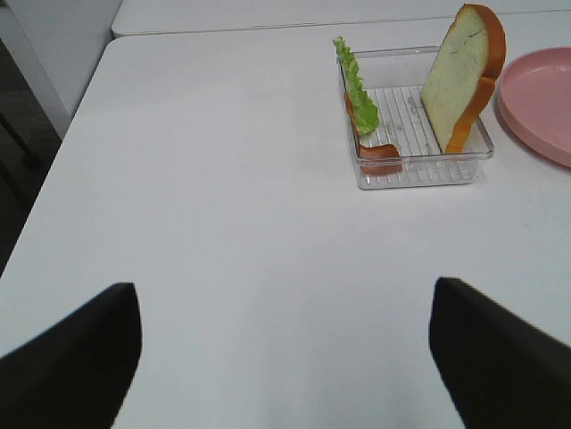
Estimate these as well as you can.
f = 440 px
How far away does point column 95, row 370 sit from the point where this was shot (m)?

0.095

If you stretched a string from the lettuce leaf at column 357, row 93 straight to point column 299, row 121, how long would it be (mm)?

87

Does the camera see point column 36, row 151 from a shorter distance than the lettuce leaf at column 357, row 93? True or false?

false

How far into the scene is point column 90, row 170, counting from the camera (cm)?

50.3

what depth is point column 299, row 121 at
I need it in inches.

21.3

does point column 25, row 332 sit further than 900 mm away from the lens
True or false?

false

